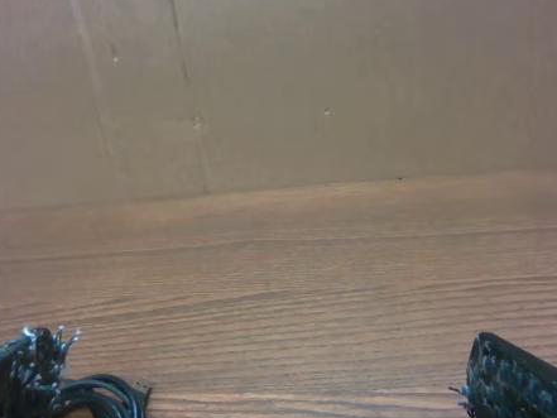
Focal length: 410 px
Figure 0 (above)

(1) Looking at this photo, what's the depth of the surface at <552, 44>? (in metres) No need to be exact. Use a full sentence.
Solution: Along the camera's viewing axis, the surface at <552, 44> is 0.53 m out.
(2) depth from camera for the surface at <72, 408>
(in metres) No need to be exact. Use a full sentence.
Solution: Looking through the camera, the surface at <72, 408> is about 0.31 m away.
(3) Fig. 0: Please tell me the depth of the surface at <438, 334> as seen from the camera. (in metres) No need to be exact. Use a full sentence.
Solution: Seen from the camera, the surface at <438, 334> lies at a depth of 0.34 m.
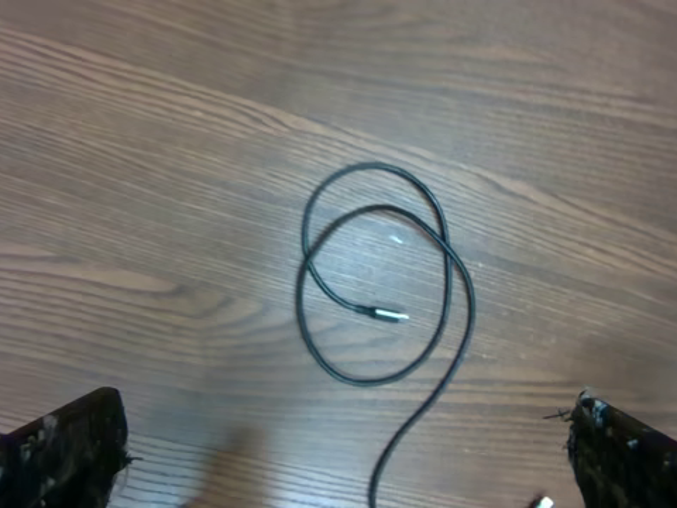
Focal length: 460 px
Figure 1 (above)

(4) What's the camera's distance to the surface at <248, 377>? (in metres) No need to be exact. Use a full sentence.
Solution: The estimated depth of the surface at <248, 377> from the camera is 0.37 m.
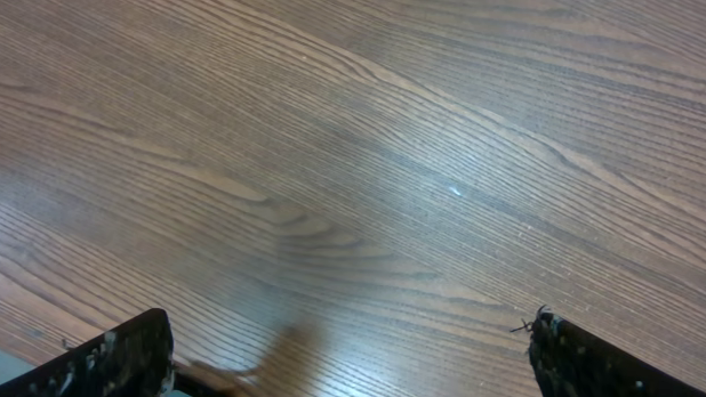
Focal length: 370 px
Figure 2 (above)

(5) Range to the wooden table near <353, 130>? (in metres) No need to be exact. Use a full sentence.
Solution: The range from the camera to the wooden table near <353, 130> is 0.36 m.
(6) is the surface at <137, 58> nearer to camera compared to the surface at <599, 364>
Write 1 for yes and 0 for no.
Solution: 0
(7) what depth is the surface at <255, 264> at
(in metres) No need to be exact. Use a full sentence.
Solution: The range from the camera to the surface at <255, 264> is 0.37 m.
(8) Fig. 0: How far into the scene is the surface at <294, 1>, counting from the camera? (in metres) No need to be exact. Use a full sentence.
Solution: The surface at <294, 1> appears at a camera distance of 0.53 m.
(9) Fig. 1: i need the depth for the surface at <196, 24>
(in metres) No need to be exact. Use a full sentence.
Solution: Relative to the camera, the surface at <196, 24> sits at a depth of 0.38 m.
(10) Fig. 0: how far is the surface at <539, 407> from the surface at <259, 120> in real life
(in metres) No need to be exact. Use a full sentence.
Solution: Going straight from the surface at <259, 120> to the surface at <539, 407> covers 0.56 m.
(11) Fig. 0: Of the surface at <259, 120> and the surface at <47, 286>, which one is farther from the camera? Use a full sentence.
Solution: Measured from the camera, the farther of the surface at <47, 286> and the surface at <259, 120> is the surface at <259, 120>.
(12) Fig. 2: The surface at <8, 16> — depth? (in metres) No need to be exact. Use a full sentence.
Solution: The camera's distance to the surface at <8, 16> comes out to 0.37 m.
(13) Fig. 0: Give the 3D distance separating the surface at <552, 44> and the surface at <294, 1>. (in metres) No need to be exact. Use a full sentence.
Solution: As the crow flies, the surface at <552, 44> to the surface at <294, 1> is 0.34 m.
